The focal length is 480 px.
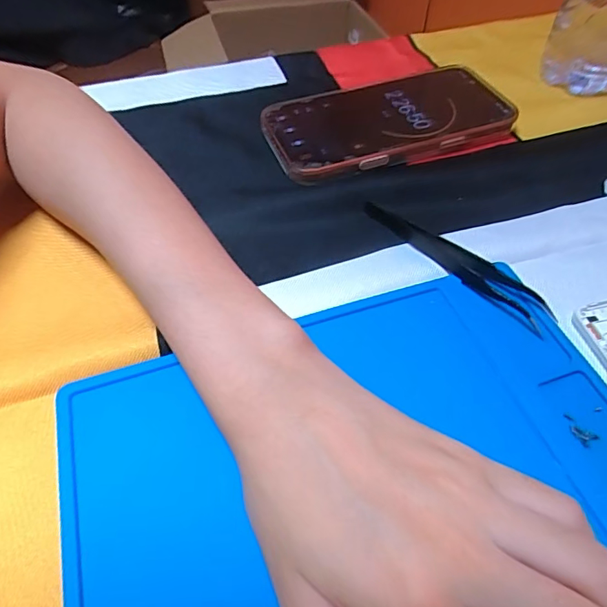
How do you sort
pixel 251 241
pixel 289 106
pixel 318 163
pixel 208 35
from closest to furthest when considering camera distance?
pixel 251 241 < pixel 318 163 < pixel 289 106 < pixel 208 35

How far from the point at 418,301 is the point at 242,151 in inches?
6.55

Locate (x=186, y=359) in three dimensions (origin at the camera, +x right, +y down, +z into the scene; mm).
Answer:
(-45, 21, 183)

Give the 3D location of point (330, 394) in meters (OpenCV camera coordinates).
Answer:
(0.010, 0.033, 0.171)

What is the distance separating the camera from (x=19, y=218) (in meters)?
0.279

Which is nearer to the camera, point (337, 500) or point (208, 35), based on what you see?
point (337, 500)

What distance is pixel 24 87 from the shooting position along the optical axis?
26.7 cm

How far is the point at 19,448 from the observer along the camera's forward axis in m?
0.197

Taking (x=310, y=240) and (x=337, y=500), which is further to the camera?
(x=310, y=240)

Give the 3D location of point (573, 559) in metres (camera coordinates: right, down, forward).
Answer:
(0.074, 0.070, 0.132)

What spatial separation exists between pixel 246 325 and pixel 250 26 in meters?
0.957

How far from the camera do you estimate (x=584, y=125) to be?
344 mm

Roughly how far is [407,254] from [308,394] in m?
0.124

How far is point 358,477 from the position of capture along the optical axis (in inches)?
5.95

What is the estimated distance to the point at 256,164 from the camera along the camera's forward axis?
0.314m

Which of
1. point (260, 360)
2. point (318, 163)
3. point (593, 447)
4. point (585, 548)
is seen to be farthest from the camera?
point (318, 163)

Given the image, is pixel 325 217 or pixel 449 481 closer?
pixel 449 481

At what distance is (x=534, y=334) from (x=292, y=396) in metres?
0.130

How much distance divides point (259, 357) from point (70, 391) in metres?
0.096

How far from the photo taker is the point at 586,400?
0.207 m

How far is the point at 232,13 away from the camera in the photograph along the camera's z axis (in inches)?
36.67

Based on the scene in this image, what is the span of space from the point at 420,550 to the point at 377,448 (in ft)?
0.111

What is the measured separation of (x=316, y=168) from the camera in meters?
0.295
